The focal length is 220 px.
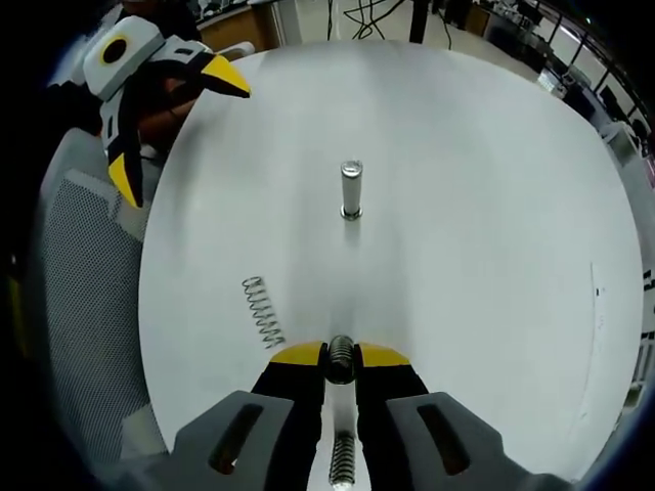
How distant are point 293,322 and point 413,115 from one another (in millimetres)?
236

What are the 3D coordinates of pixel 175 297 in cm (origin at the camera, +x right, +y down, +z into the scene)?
(-14.9, 4.4, 15.9)

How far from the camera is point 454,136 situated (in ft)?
0.603

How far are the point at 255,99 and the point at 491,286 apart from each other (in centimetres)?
33.3

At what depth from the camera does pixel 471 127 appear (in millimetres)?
188

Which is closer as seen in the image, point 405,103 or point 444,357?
point 444,357

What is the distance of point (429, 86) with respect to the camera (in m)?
0.209

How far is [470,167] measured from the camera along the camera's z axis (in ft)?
0.568

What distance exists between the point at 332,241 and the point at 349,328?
6.5 centimetres

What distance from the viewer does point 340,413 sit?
128 millimetres

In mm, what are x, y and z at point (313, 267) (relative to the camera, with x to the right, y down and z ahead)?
(-16, 13, 158)

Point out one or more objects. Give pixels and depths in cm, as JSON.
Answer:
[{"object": "coiled steel spring", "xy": [340, 360], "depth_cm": 9.7}]

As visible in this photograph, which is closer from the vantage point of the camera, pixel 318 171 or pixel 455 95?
pixel 318 171

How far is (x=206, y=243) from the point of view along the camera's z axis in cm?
17.0

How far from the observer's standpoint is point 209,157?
0.197 metres

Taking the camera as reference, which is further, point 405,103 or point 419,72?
point 419,72

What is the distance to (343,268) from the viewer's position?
0.156 m

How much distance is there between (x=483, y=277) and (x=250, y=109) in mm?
307
